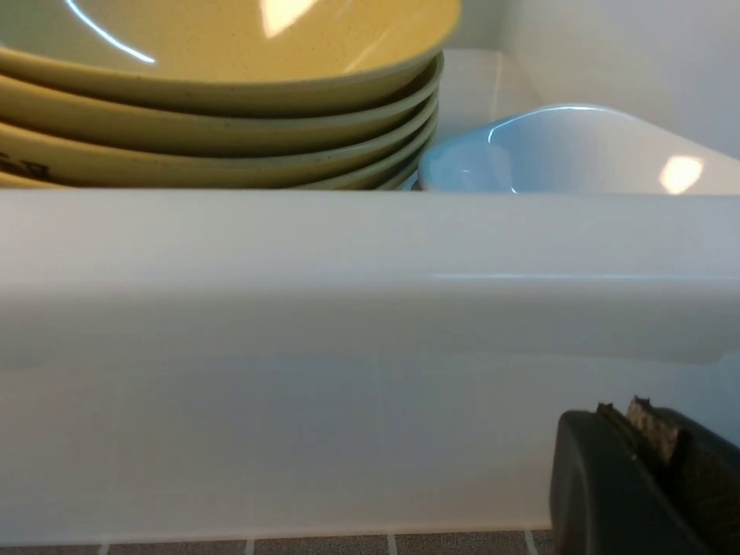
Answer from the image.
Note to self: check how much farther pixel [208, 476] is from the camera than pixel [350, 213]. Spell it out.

seven centimetres

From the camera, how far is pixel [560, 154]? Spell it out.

twenty-nine centimetres

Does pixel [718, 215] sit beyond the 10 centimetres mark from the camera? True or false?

true

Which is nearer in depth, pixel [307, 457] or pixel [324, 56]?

pixel [307, 457]

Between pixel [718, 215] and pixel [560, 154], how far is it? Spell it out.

sixteen centimetres

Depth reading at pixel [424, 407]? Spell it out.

eighteen centimetres

